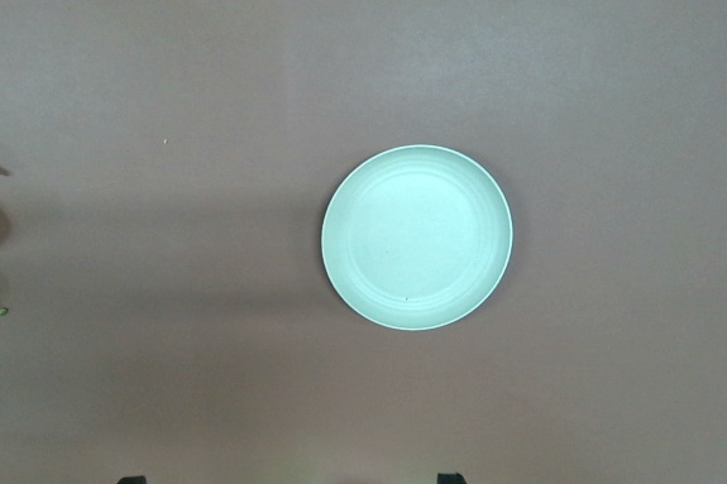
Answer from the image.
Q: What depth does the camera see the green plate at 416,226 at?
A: Roughly 59.6 cm.
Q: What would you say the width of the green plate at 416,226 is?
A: Roughly 22.6 cm.
